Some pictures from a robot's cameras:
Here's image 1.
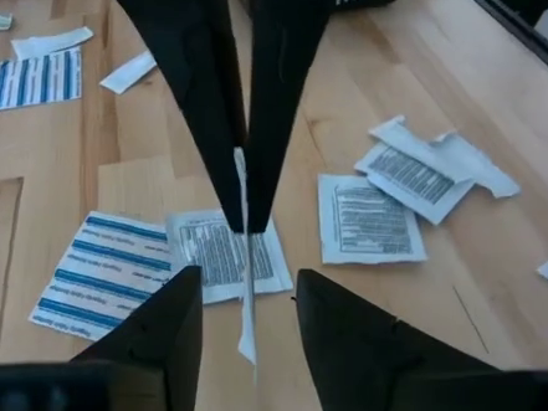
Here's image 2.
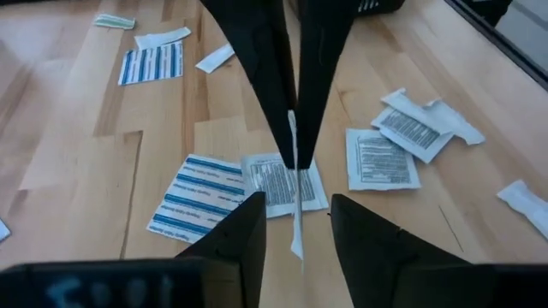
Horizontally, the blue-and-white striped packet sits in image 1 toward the left.
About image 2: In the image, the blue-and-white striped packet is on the left.
